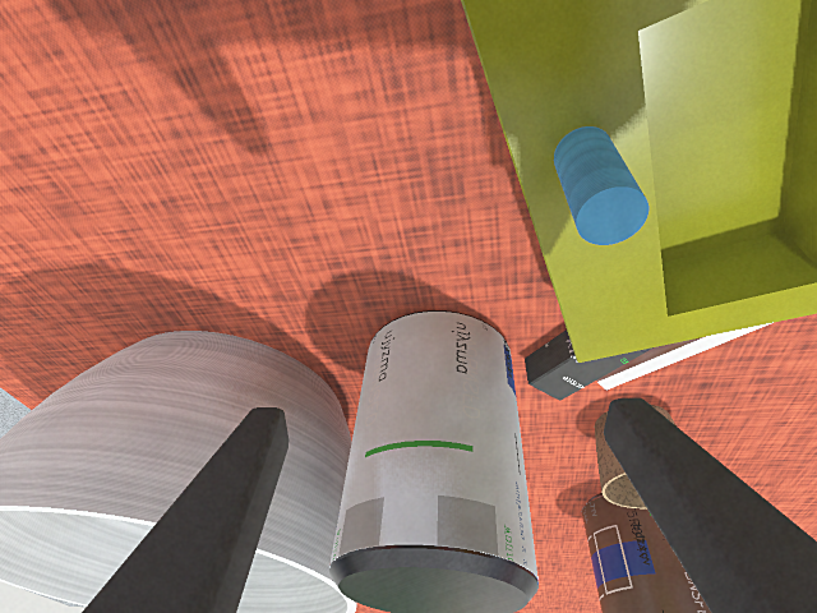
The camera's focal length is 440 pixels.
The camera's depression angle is 46 deg.
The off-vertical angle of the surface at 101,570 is 4 deg.
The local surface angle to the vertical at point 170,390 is 13 deg.
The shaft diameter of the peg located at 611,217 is 0.6 inches.
